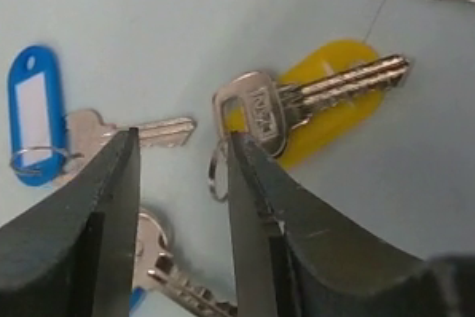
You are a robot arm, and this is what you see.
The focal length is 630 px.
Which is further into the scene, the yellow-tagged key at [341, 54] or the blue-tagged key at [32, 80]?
The blue-tagged key sits farther back.
